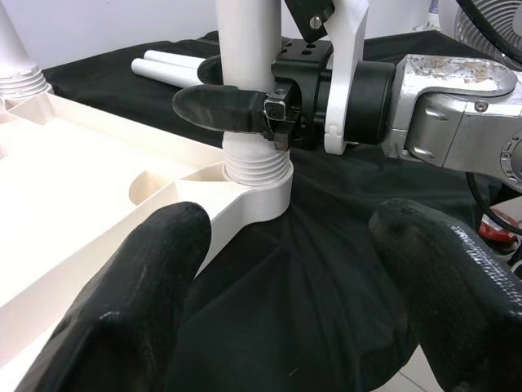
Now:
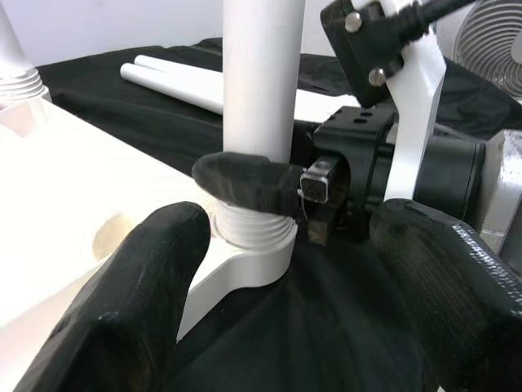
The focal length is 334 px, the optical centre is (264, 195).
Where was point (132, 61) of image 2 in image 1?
[142, 56]
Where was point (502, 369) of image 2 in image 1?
on the gripper
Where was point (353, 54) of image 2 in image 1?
moved
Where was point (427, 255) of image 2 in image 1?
on the gripper
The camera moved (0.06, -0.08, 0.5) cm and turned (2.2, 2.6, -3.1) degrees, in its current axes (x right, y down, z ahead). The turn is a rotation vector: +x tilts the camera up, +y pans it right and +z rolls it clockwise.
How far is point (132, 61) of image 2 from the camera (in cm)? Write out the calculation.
In image 1: (142, 56)
Lens distortion: small
Corrected for the turn = (142, 56) rotated by (-2.2, -2.6, 3.1) degrees = (134, 62)
Disparity in x = 134 - 132 = 2 px, too small to triangulate
Depth by eye ≈ 55.5 cm
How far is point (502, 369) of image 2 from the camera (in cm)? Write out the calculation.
In image 1: it moves with the camera, so can't triangulate
Depth by eye ≈ 5.5 cm
